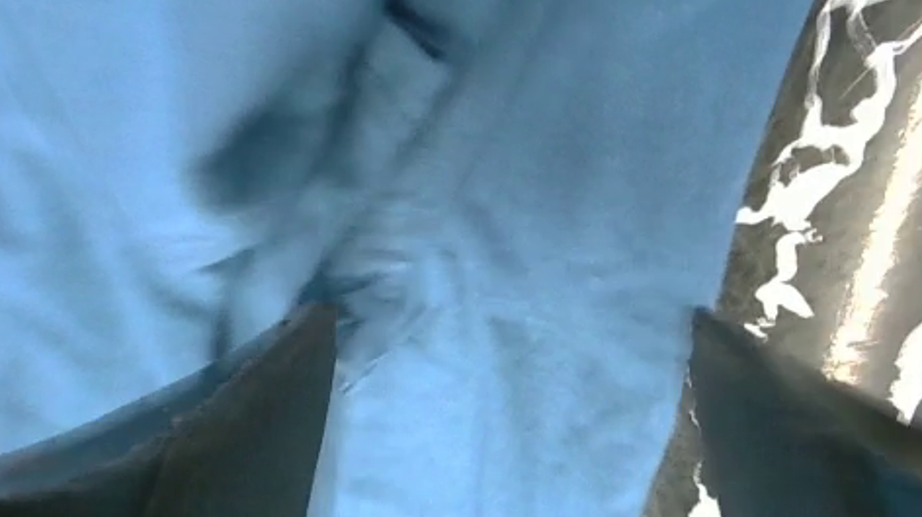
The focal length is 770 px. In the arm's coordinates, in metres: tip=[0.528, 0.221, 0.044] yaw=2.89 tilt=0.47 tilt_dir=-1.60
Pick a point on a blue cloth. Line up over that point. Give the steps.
Blue cloth: at (538, 203)
Where the gripper would land: (521, 271)
Offset right in the image ≈ 0.004 m
Offset up in the image ≈ 0.017 m
Image right, in the arm's axes = (cos(yaw), sin(yaw)) = (cos(2.89), sin(2.89)) = (-0.969, 0.249)
Image up, in the arm's axes = (-sin(yaw), cos(yaw)) = (-0.249, -0.969)
Move = offset right * image right + offset up * image up = 0.004 * (-0.969, 0.249) + 0.017 * (-0.249, -0.969) = (-0.008, -0.015) m
New position = tip + move = (0.528, 0.221) + (-0.008, -0.015) = (0.520, 0.206) m
Length of the move = sqrt((-0.008)^2 + (-0.015)^2) = 0.017 m
Lined up to begin with (within 0.02 m)? 0.017 < 0.02, so yes
